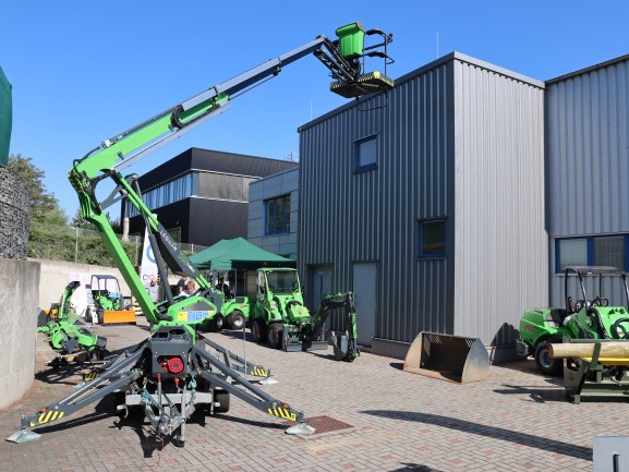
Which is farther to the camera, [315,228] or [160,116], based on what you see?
[315,228]

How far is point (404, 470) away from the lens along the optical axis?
5536mm

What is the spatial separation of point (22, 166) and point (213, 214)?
19768 mm

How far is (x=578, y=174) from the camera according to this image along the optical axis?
13080mm

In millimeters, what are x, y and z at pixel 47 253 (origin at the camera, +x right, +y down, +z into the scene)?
(-12950, 844, 26106)

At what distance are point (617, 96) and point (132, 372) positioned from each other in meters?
11.7

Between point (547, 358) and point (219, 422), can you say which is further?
point (547, 358)

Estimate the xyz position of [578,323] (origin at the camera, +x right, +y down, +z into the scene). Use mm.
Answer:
(4993, 1650, 10245)

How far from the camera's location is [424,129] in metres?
13.4

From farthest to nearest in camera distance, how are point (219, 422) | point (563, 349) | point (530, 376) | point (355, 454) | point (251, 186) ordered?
1. point (251, 186)
2. point (530, 376)
3. point (563, 349)
4. point (219, 422)
5. point (355, 454)

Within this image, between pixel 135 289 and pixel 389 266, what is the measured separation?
295 inches

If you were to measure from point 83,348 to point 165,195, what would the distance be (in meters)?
31.9

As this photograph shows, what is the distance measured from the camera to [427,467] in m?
5.61

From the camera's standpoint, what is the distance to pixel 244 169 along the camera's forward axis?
129 feet

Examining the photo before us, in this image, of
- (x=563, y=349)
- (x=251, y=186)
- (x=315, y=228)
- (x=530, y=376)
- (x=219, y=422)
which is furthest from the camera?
(x=251, y=186)

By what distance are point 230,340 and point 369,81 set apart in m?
9.68

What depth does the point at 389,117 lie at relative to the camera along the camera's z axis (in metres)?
14.5

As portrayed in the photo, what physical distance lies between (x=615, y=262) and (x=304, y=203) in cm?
953

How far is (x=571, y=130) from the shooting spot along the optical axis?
13330 millimetres

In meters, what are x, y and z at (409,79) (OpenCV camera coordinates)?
(2.45, -4.05, 13.94)

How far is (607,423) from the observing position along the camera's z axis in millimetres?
7341

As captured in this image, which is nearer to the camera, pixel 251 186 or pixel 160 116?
pixel 160 116

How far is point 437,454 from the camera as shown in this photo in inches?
238
